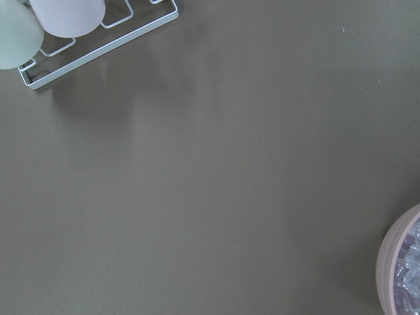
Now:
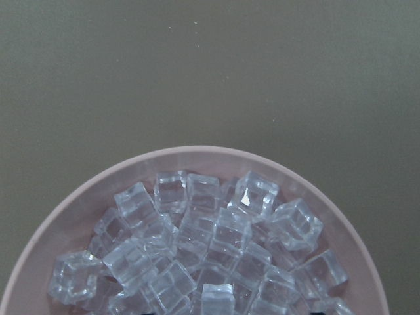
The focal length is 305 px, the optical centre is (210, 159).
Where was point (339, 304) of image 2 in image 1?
out of view
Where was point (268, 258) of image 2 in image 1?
out of view
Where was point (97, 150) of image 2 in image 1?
[336, 186]
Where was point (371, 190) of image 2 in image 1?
out of view
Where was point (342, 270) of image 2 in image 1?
out of view
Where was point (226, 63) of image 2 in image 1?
[408, 107]
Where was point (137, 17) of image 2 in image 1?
[336, 85]
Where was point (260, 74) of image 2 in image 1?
out of view
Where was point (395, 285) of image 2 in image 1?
out of view
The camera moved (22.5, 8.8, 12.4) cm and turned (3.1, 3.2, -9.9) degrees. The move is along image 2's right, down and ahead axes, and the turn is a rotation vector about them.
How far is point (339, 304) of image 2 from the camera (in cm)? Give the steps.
In image 1: out of view, so can't triangulate
Depth ≈ 18.3 cm
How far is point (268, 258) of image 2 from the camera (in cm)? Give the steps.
In image 1: out of view, so can't triangulate
Depth ≈ 19.8 cm
